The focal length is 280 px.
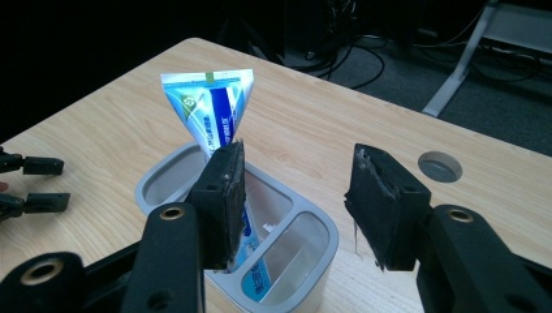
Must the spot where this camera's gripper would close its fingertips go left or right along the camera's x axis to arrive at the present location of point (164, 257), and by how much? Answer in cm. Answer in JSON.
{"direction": "left", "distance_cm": 3.1}

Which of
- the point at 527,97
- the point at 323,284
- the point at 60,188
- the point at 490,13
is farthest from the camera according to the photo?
the point at 527,97

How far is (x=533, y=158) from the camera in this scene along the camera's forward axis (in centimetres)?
33.8

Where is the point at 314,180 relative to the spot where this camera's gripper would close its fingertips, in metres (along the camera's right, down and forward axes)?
(0.038, 0.023, 0.229)

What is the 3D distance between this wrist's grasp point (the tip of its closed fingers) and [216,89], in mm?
97

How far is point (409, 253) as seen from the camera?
7.8 centimetres

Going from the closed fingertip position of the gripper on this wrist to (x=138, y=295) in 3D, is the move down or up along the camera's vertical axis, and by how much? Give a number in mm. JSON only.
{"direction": "down", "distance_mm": 17}

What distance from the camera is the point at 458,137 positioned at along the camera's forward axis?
0.368 meters

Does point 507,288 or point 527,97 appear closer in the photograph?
point 507,288

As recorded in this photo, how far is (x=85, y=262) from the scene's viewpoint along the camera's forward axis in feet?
0.973

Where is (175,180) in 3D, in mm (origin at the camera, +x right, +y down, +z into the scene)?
(-83, 20, 234)

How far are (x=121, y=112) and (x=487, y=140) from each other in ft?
1.747

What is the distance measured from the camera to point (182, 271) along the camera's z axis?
52 millimetres

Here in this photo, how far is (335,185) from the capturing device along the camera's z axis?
335 millimetres

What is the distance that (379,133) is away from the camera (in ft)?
1.255

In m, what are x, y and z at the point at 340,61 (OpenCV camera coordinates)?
(0.370, -0.536, 1.608)

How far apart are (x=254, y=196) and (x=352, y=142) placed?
0.644 ft

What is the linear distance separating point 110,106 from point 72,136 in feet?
0.244

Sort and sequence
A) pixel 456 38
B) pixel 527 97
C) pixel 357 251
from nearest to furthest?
pixel 357 251 → pixel 527 97 → pixel 456 38

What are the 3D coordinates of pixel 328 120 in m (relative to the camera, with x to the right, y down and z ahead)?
(0.076, -0.051, 0.406)

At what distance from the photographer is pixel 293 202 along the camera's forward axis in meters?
0.194

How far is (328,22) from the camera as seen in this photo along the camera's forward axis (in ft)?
4.989

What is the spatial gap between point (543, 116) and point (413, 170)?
53.87 inches

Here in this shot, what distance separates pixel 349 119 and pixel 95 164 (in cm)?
35.9

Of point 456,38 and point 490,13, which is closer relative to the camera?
point 490,13

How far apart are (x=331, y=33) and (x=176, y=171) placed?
154.0cm

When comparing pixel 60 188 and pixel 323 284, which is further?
pixel 60 188
